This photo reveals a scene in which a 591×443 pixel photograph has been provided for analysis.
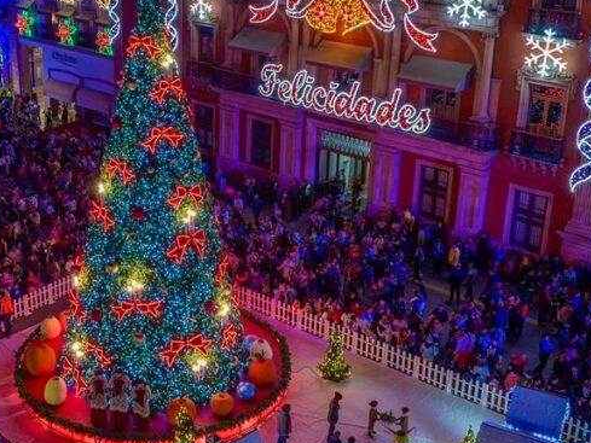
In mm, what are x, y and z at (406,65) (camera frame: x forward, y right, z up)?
(25525, 3280, 4663)

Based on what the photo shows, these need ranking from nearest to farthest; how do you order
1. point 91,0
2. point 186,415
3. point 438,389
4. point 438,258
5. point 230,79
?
point 186,415 < point 438,389 < point 438,258 < point 230,79 < point 91,0

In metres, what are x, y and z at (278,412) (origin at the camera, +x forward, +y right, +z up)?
(18.11, -0.39, -4.03)

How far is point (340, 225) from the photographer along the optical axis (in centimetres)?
2633

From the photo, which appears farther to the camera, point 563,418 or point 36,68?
point 36,68

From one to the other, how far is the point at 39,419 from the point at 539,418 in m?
9.85

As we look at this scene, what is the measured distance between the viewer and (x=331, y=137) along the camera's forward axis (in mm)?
28688

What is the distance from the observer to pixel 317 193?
28.9 m

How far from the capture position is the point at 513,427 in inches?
646

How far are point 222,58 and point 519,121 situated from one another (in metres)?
11.2

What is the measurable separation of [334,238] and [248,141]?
807cm

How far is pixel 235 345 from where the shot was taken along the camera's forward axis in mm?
17881

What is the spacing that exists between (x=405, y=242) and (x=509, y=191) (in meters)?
3.30

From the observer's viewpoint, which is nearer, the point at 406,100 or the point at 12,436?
the point at 12,436

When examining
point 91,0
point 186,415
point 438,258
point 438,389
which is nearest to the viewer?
point 186,415

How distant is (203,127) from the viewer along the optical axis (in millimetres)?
32209

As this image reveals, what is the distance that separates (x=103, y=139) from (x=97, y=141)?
2.16ft

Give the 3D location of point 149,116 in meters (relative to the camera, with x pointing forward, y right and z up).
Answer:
(14.98, -2.64, 1.90)

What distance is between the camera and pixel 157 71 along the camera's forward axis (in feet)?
48.7

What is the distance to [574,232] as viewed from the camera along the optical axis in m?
23.9

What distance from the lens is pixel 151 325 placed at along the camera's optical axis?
53.2 ft

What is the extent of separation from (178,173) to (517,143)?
40.1 ft

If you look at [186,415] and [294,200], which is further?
[294,200]
